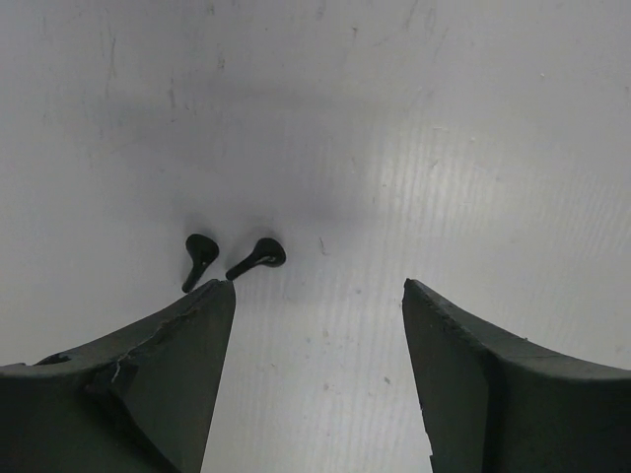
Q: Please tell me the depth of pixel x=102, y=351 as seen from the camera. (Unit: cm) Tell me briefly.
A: Pixel x=102, y=351 lies at roughly 7.8 centimeters from the camera.
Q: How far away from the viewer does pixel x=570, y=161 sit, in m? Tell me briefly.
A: Along the camera's viewing axis, pixel x=570, y=161 is 0.185 meters out.
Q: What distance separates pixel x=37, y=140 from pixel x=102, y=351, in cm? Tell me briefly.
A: A straight line from pixel x=37, y=140 to pixel x=102, y=351 would be 14.2 centimeters long.
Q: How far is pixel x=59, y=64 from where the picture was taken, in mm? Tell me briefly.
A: The camera is separated from pixel x=59, y=64 by 163 millimeters.
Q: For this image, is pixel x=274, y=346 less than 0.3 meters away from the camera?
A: yes
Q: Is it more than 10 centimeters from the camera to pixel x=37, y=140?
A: yes
